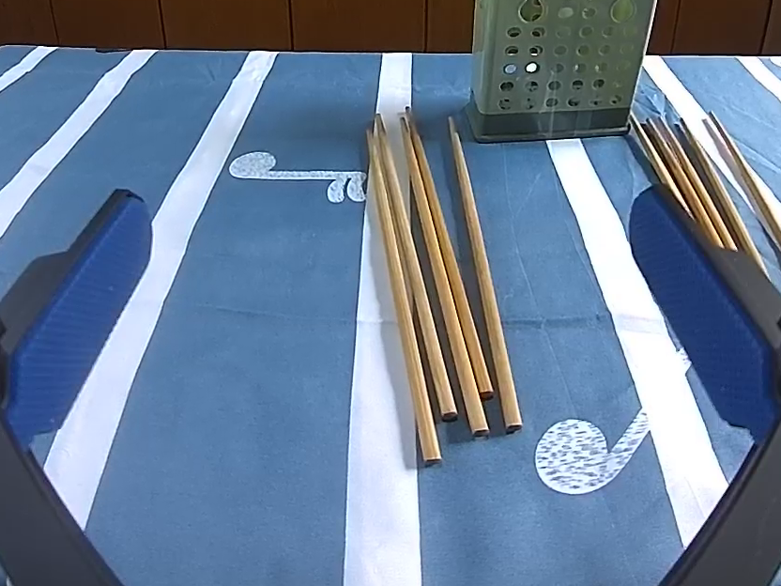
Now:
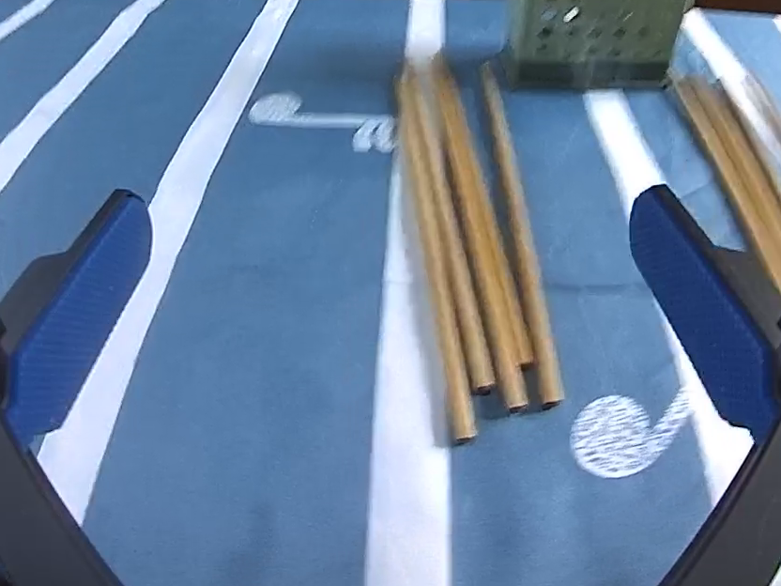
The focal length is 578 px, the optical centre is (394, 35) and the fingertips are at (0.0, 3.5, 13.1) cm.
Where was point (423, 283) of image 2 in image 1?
[393, 322]
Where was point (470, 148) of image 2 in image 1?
[436, 198]
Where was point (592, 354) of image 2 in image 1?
[553, 383]
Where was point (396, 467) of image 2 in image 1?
[370, 488]
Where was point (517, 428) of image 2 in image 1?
[482, 451]
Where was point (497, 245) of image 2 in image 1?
[461, 286]
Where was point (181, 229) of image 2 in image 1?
[167, 278]
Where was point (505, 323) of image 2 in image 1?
[470, 357]
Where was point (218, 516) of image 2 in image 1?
[208, 533]
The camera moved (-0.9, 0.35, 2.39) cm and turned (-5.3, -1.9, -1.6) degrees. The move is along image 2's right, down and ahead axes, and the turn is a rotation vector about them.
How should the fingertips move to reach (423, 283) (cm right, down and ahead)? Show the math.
Same point in image 1: (393, 322)
Lens distortion: too large to triangulate
Estimated depth ≈ 24.7 cm
Right of the camera ≈ 1.3 cm
Down from the camera ≈ 11.3 cm
Offset = (right, down, depth) - fingertips = (1.3, 11.3, 24.7) - (0.0, 3.5, 13.1) = (1.3, 7.8, 11.6) cm
Would closing now pinch that exact spot? no
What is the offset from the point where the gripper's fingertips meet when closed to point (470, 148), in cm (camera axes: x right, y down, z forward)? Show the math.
Same point in image 1: (436, 198)
Lens distortion: small
Without the rotation = (436, 198) rotated by (5.3, 1.9, 1.6) degrees = (450, 143)
Shift in x = 450 - 470 = -20 px
Pixels from centre = 450 - 394 = 56 px
Depth = (focal length · move right - pixels from centre · move ahead) / shift = (578 · (-0.9) - 56 · 2.39) / (-20) = (-520.2 - 133.84) / (-20) = -654.04 / (-20) = 32.7 cm
Right of the camera = (x - centre x) · depth / focal length = (470 - 394) · 32.7 / 578 = 4.3 cm
Down from the camera = (y - centre y) · depth / focal length = (148 - 35) · 32.7 / 578 = 6.4 cm
Offset = (right, down, depth) - fingertips = (4.3, 6.4, 32.7) - (0.0, 3.5, 13.1) = (4.3, 2.9, 19.6) cm
Would closing now pinch that exact spot? no
